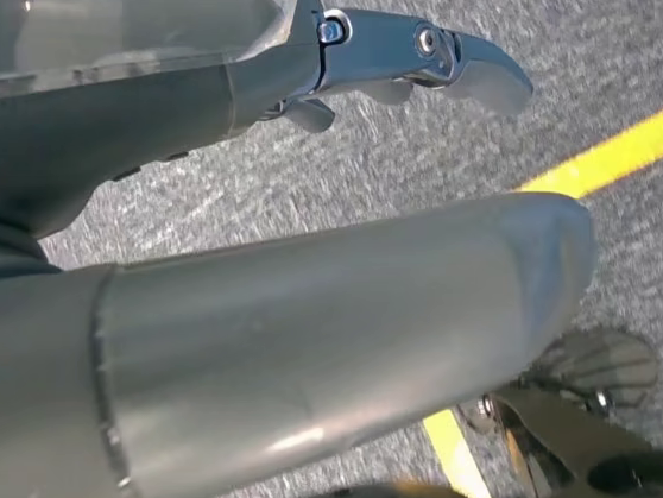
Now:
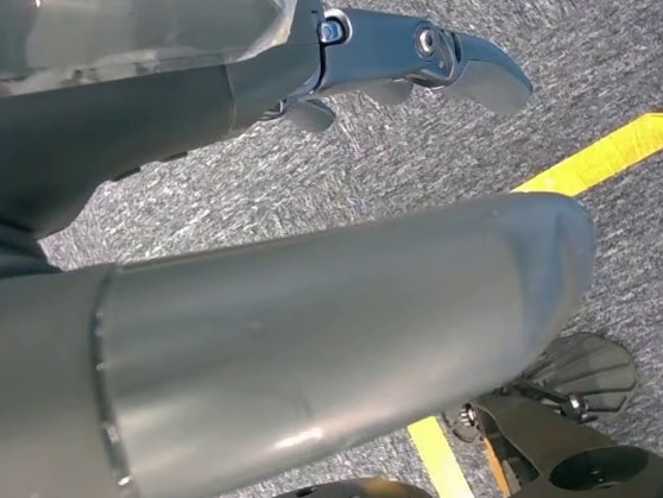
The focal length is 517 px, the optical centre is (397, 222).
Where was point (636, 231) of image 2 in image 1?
[662, 225]
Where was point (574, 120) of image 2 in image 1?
[602, 109]
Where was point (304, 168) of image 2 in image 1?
[321, 151]
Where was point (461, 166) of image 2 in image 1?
[483, 154]
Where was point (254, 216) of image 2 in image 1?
[269, 200]
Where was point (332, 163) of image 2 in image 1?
[349, 147]
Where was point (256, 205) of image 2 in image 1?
[271, 188]
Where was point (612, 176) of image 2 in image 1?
[640, 168]
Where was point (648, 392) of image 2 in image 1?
out of view
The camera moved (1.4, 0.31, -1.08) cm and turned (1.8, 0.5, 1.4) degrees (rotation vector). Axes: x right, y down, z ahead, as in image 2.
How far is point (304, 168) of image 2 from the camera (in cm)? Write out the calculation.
In image 1: (321, 151)
Lens distortion: small
Corrected for the turn = (321, 151) rotated by (-1.8, -0.5, -1.4) degrees = (315, 169)
Parallax in x = 315 - 304 = 11 px
Pixels from centre = 315 - 397 = -82 px
Depth = (focal length × move right - pixels from centre × move ahead) / parallax = (517 × 1.4 - (-82) × (-1.08)) / 11 = (723.8 - 88.56) / 11 = 635.24 / 11 = 57.7 cm
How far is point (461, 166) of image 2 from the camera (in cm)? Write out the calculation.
In image 1: (483, 154)
Lens distortion: small
Corrected for the turn = (483, 154) rotated by (-1.8, -0.5, -1.4) degrees = (477, 169)
Parallax in x = 477 - 461 = 16 px
Pixels from centre = 477 - 397 = 80 px
Depth = (focal length × move right - pixels from centre × move ahead) / parallax = (517 × 1.4 - 80 × (-1.08)) / 16 = (723.8 - (-86.4)) / 16 = 810.2 / 16 = 50.6 cm
